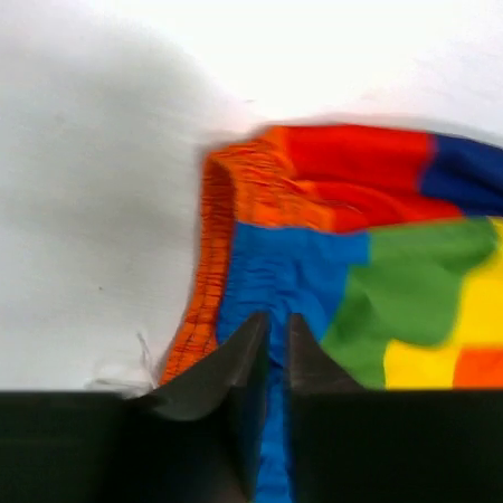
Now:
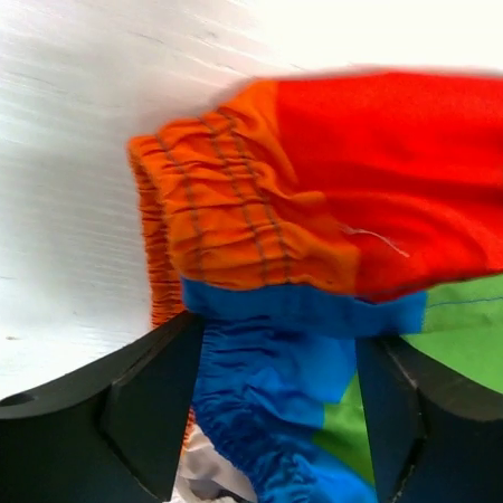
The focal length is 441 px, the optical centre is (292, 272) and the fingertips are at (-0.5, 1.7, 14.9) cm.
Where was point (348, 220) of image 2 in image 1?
[327, 196]
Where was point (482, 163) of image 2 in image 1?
[399, 173]
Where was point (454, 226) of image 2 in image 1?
[384, 202]
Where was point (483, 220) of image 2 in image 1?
[400, 199]
